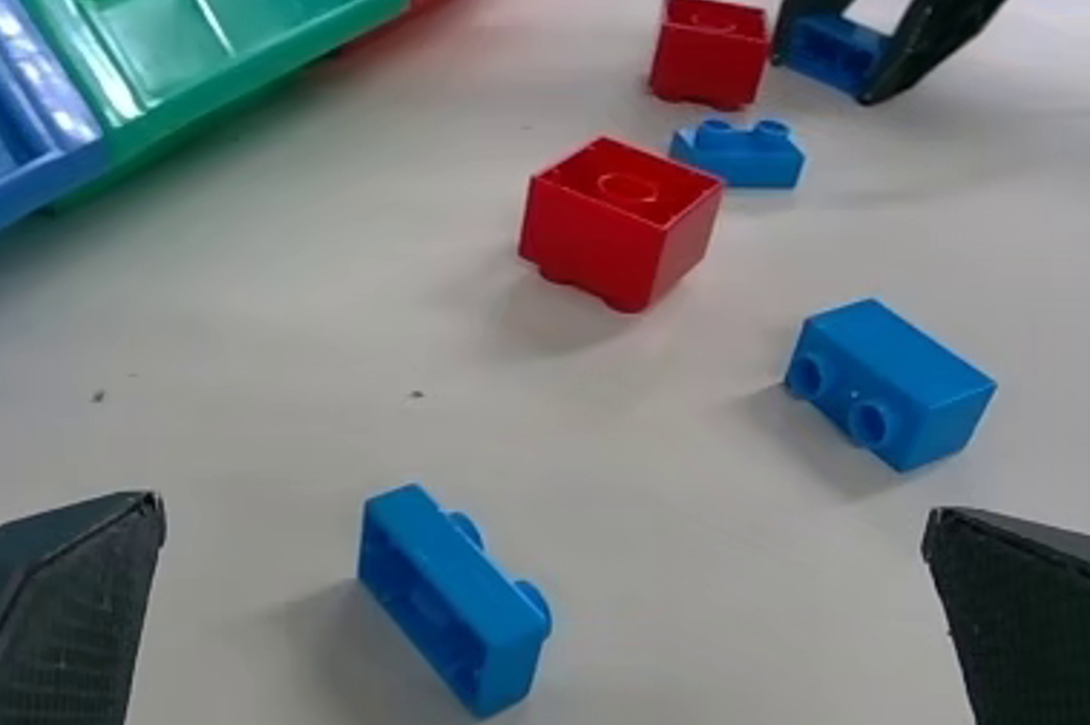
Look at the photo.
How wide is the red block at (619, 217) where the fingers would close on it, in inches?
about 1.6 in
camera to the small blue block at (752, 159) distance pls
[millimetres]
about 290 mm
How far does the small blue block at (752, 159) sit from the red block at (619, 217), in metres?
about 0.079 m
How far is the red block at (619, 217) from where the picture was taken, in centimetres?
about 23.0 cm
